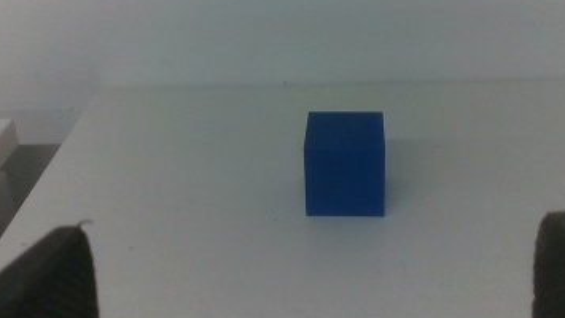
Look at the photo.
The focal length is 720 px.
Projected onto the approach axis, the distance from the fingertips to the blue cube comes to 29.1 centimetres.
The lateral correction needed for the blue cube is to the right.
